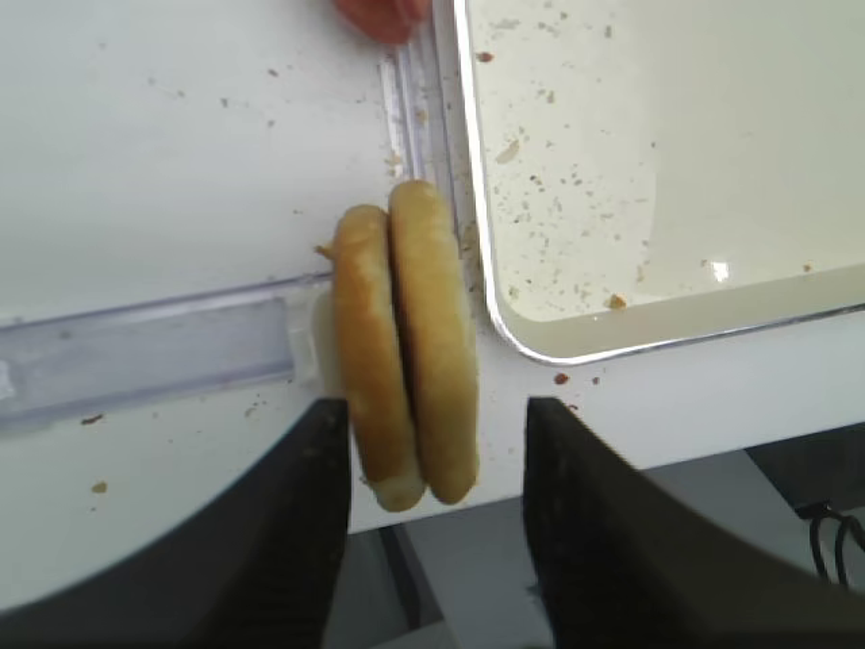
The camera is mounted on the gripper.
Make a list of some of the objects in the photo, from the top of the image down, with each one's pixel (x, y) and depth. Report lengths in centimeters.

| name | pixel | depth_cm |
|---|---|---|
| white tray | [653, 173] | 25.2 |
| brown sandwich bread | [437, 329] | 14.9 |
| brown sandwich bread | [368, 344] | 15.1 |
| clear plastic strip | [91, 364] | 22.6 |

